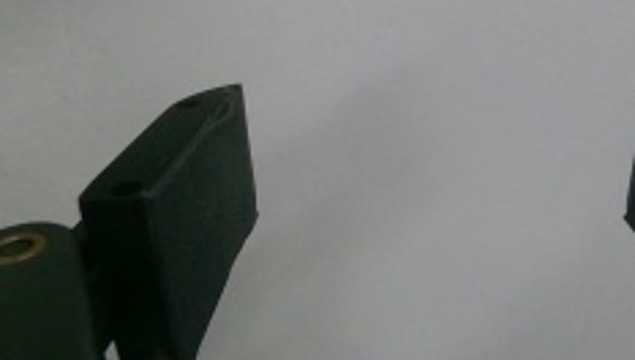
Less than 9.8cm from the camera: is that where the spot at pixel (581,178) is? no
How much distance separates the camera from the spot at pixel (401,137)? 17.1cm
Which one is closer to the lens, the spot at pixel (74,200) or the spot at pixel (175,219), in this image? the spot at pixel (175,219)
